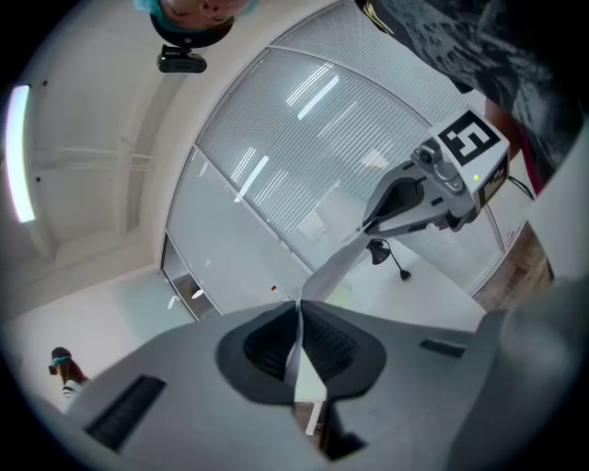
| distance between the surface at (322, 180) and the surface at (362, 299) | 57 cm |
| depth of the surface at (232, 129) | 78 cm |
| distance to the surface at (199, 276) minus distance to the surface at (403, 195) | 104 cm |
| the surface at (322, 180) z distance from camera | 68 cm |
